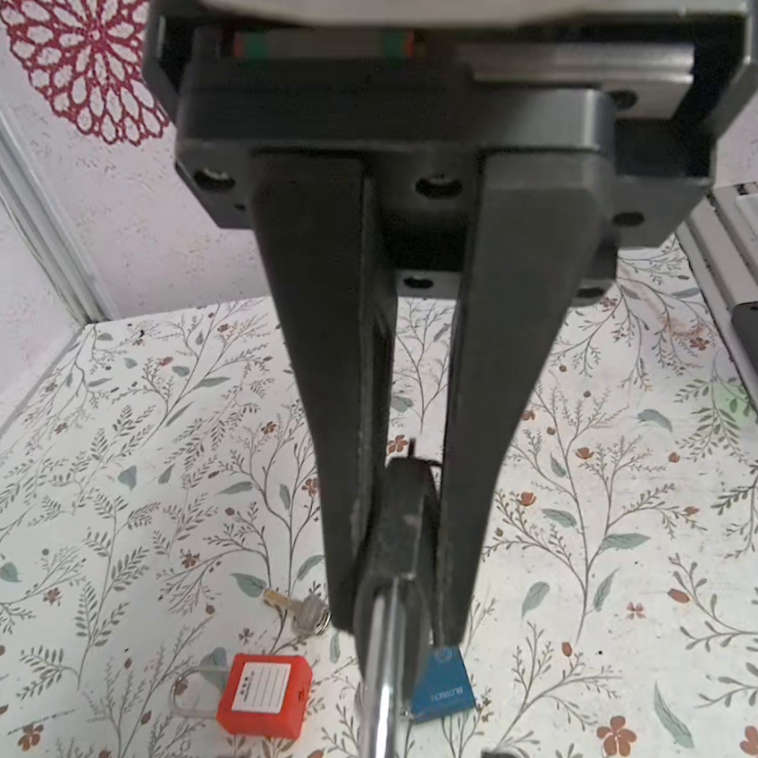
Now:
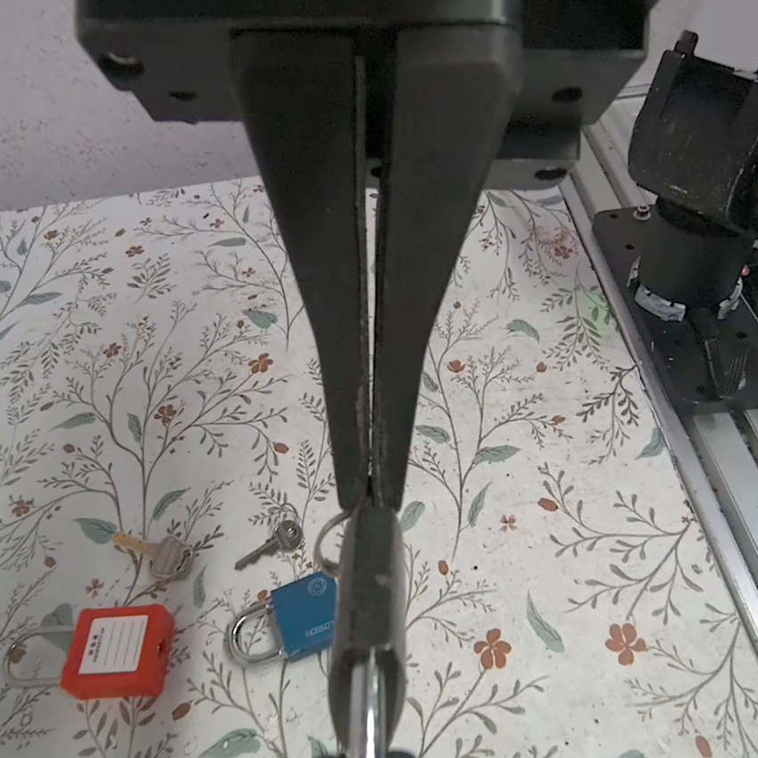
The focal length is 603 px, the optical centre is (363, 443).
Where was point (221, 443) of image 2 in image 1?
hidden
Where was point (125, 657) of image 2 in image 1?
[270, 700]
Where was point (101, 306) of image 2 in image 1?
[261, 389]
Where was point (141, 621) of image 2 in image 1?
[285, 669]
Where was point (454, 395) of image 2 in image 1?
[582, 481]
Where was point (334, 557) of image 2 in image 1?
[458, 629]
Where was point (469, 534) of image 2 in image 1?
[594, 618]
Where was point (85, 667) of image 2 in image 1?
[236, 705]
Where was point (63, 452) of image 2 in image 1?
[224, 515]
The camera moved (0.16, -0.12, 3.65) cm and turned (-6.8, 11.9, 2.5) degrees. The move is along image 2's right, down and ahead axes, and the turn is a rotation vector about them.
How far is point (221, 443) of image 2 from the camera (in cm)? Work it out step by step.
Match in image 1: hidden, so can't triangulate
Depth by eye: about 40.1 cm
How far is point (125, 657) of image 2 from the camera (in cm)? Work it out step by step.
Match in image 1: (270, 700)
Lens distortion: small, but non-square pixels can throw off triangulation
Depth by eye: about 29.8 cm
